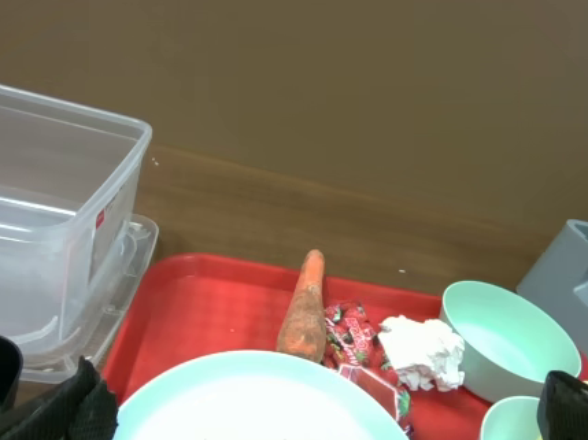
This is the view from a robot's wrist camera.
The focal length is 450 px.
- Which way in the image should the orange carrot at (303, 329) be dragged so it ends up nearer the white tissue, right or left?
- Right
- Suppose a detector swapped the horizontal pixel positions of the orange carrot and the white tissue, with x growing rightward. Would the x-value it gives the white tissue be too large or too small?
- Too small
